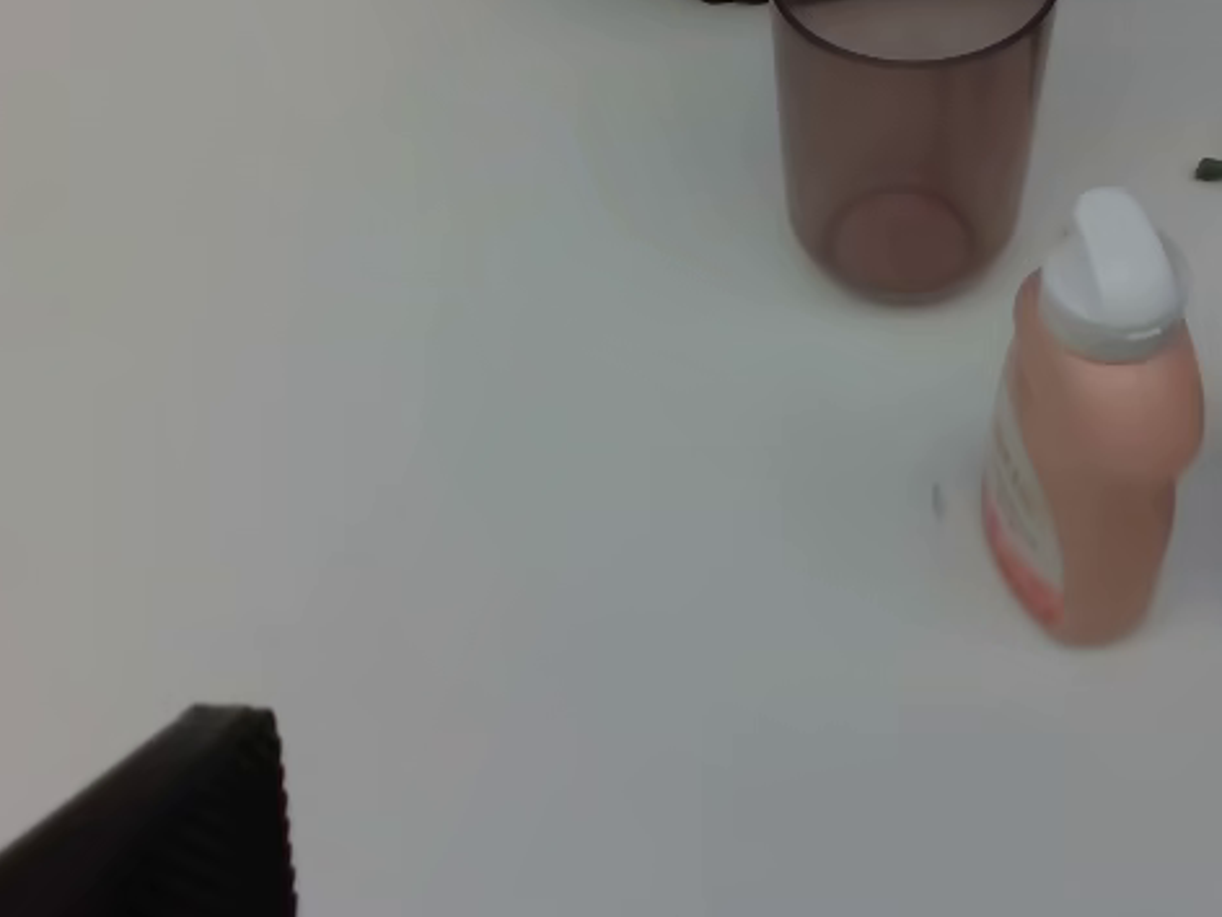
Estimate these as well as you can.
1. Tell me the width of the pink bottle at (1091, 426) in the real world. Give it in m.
0.037
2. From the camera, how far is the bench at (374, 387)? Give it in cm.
35.1
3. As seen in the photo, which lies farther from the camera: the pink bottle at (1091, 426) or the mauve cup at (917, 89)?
mauve cup
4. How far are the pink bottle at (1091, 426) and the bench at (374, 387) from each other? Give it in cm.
16.8
